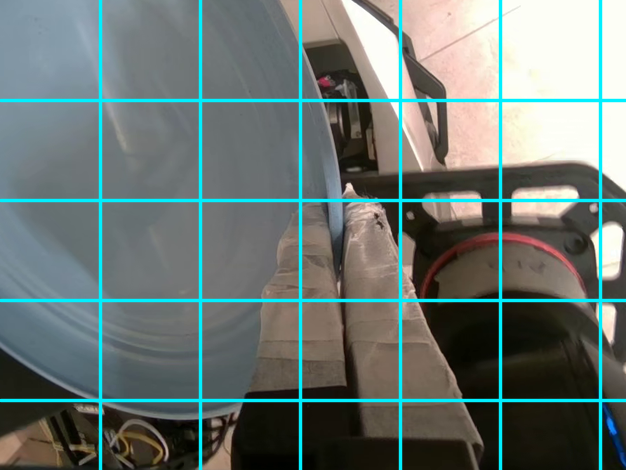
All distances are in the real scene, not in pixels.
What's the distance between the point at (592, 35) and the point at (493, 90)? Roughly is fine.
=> 20cm
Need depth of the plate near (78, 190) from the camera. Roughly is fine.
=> 20cm
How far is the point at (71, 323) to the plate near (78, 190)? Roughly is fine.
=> 6cm
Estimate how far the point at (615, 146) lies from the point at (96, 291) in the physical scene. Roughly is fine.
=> 111cm
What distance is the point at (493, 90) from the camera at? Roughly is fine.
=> 99cm
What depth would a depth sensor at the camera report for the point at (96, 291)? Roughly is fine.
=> 21cm
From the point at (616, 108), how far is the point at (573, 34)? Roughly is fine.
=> 18cm
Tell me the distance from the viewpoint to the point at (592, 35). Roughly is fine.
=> 91cm
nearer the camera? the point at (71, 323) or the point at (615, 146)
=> the point at (71, 323)
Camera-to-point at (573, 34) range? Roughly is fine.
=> 91cm
